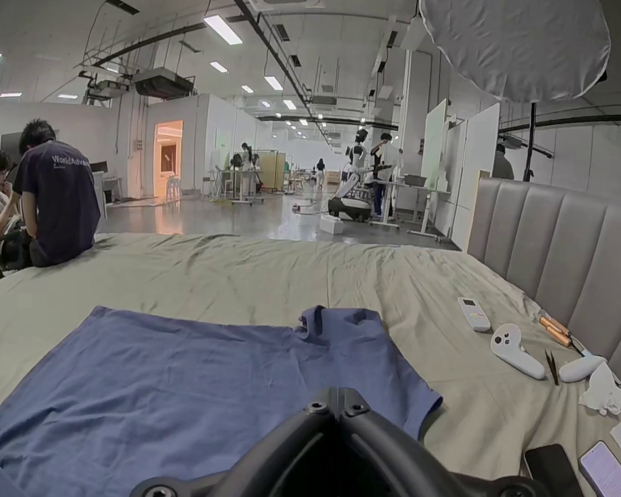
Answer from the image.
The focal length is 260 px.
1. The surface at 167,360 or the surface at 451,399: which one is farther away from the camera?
the surface at 167,360
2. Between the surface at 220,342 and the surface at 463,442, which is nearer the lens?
the surface at 463,442
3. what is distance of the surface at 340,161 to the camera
about 693.7 centimetres
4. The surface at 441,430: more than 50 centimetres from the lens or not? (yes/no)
no
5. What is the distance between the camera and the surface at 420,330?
about 45.6 centimetres
